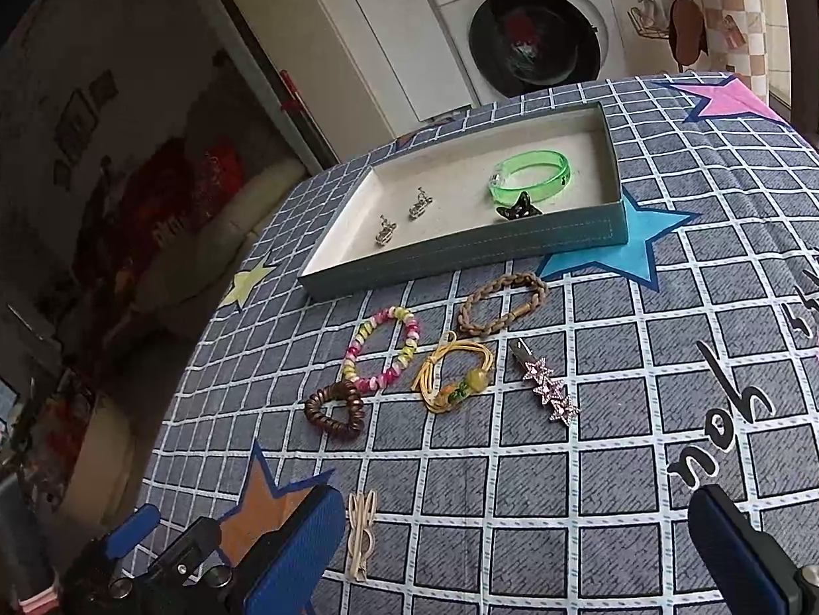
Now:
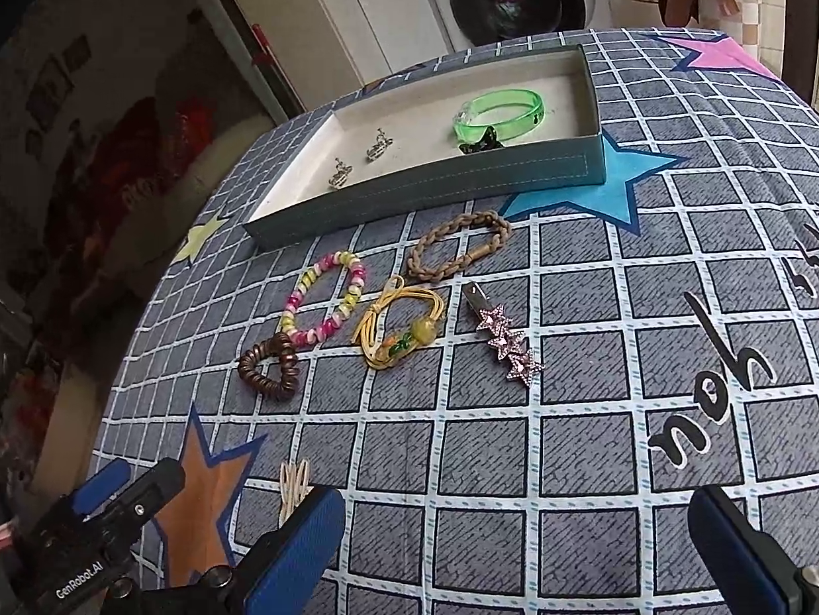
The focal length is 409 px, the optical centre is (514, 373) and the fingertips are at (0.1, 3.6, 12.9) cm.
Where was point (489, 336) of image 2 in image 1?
[534, 385]
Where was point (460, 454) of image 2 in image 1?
[512, 483]
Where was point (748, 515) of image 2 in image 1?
[750, 523]
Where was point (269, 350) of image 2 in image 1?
[332, 394]
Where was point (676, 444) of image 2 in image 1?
[690, 470]
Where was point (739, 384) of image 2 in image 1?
[743, 417]
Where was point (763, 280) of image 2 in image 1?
[764, 326]
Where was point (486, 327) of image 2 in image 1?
[531, 377]
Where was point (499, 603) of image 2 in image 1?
[546, 604]
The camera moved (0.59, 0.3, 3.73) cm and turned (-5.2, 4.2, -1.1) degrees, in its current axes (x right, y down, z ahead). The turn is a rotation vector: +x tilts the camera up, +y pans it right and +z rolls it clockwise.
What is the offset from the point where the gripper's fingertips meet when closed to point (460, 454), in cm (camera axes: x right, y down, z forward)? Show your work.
Same point in image 1: (512, 483)
Lens distortion: small
With the camera's turn undone = (512, 483) rotated by (5.2, -4.2, 1.1) degrees = (481, 444)
Parallax in x = 481 − 460 = 21 px
Pixels from centre = 481 − 514 = -33 px
Depth = (focal length × move right − pixels from centre × move ahead) ÷ parallax = (409 × 0.59 − (-33) × 3.73) ÷ 21 = (241.31 − (-123.09)) ÷ 21 = 364.4 ÷ 21 = 17.4 cm
Right of the camera = (x − centre x) × depth ÷ focal length = (460 − 514) × 17.4 ÷ 409 = -2.3 cm
Down from the camera = (y − centre y) × depth ÷ focal length = (454 − 373) × 17.4 ÷ 409 = 3.4 cm
From the fingertips = (right, down, depth) − fingertips = (-2.3, 3.4, 17.4) − (0.1, 3.6, 12.9) = (-2.4, -0.2, 4.5) cm
If I closed now, would that point be between the fingertips? no
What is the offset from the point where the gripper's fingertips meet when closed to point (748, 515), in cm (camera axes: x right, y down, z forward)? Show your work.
Same point in image 1: (750, 523)
Lens distortion: too large to triangulate
Depth by eye ≈ 13.2 cm
Right of the camera ≈ 9.0 cm
Down from the camera ≈ 5.5 cm
From the fingertips = (right, down, depth) − fingertips = (9.0, 5.5, 13.2) − (0.1, 3.6, 12.9) = (8.9, 1.9, 0.3) cm
If I closed now, would that point be between the fingertips? no
